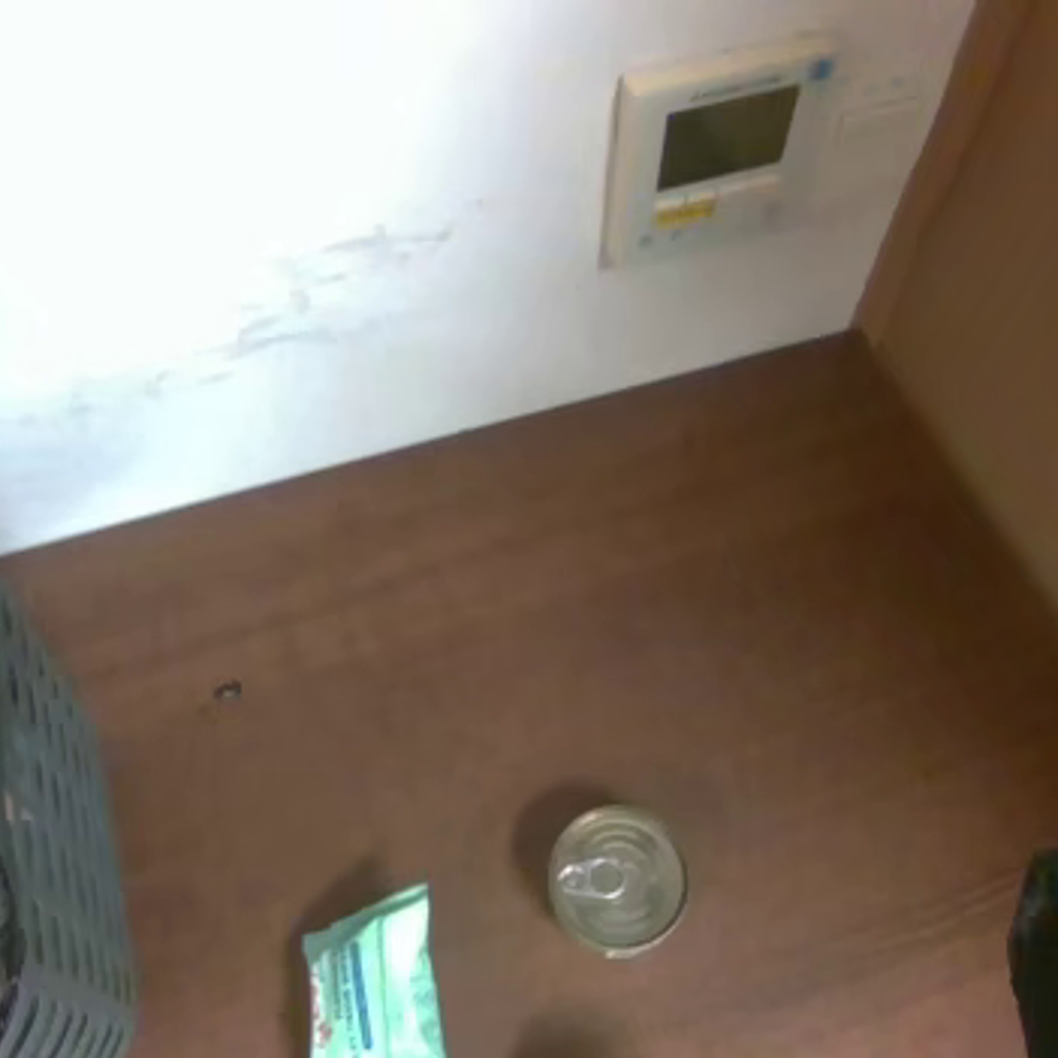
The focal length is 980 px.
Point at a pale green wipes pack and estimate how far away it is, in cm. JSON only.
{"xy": [372, 984], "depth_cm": 48.5}
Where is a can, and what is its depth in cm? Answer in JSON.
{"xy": [622, 887], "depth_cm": 52.1}
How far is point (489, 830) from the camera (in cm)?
56.6
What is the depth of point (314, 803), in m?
0.573
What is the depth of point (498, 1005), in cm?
51.9
